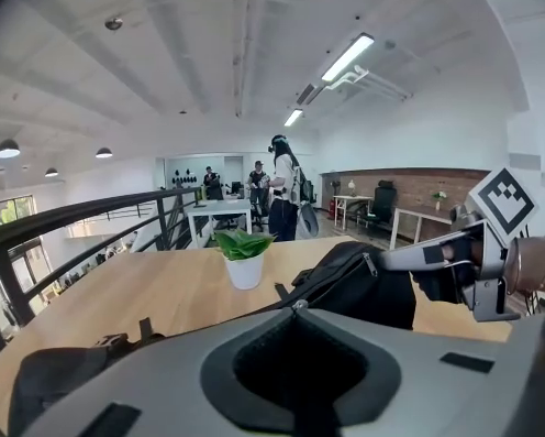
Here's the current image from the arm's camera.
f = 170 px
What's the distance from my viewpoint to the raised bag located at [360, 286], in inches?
6 inches.
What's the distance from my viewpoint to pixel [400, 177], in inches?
103 inches.
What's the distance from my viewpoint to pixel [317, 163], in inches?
222 inches.
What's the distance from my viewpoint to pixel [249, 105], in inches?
176 inches.
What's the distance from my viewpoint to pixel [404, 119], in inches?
88 inches.
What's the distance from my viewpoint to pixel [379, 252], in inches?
7 inches.
